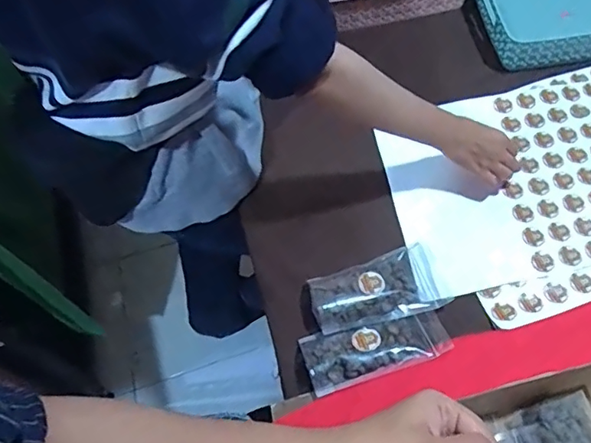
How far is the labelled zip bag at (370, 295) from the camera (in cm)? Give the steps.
Edges: (310, 304), (432, 274)
Actual size ≈ 16.3 cm
Size in the image = √((432 − 310)² + (304 − 274)²) = 126 px
Focal length ≈ 530 px
Distance from the camera = focal length × actual size / size in the image = 530 × 16.3 / 126 = 68.6 cm
